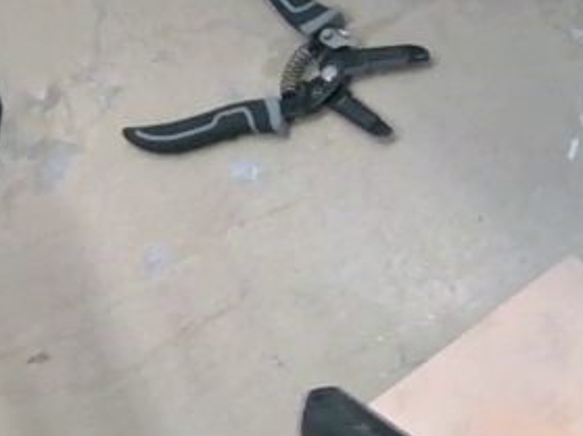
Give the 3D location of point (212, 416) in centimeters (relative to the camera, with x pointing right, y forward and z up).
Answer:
(-4.0, 44.3, -9.8)

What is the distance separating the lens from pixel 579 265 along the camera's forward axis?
402 mm

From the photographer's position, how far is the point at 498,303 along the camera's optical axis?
16.11 inches

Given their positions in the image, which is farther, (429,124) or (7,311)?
(7,311)

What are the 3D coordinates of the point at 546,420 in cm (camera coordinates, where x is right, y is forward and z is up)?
(10.0, 37.9, -8.2)

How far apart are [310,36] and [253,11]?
0.052 metres

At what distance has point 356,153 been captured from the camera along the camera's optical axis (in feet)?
1.541

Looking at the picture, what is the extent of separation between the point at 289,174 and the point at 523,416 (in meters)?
0.172

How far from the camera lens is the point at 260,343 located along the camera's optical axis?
449 millimetres

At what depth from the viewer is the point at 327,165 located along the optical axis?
1.554 ft

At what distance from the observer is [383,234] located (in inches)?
17.54

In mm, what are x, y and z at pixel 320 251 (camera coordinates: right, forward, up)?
(12, 455, -17)

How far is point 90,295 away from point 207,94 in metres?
0.132

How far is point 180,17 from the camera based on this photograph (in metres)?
0.560

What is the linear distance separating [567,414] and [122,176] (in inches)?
10.92

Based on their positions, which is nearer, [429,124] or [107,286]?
[429,124]

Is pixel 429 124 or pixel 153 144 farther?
pixel 153 144

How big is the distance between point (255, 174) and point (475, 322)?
144 mm

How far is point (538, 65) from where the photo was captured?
1.475 ft

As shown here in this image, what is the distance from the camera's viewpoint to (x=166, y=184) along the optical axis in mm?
514

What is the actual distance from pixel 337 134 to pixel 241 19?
10.7 centimetres
